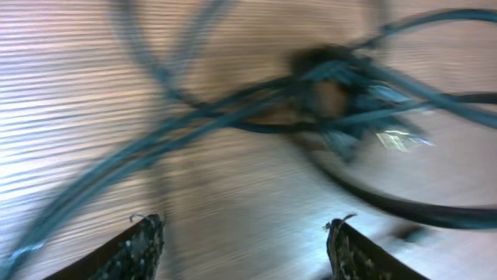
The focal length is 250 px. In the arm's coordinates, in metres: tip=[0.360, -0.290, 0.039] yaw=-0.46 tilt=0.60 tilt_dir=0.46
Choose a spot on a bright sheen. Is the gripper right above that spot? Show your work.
Bright sheen: at (47, 117)
Spot straight below the gripper: (212, 201)
Gap right in the image ≈ -0.077 m
Gap up in the image ≈ 0.042 m
Image right, in the arm's axes = (cos(yaw), sin(yaw)) = (cos(-0.46), sin(-0.46)) = (0.896, -0.444)
Image up, in the arm's axes = (-sin(yaw), cos(yaw)) = (0.444, 0.896)
Move = gap right · image right + gap up · image up = -0.077 · (0.896, -0.444) + 0.042 · (0.444, 0.896) = (-0.050, 0.072) m
New position = tip + move = (0.360, -0.290) + (-0.050, 0.072) = (0.310, -0.218) m
Length of the move = √((-0.050)² + 0.072²) = 0.088 m
Lined up (within 0.02 m)? 0.088 ≥ 0.02, so no
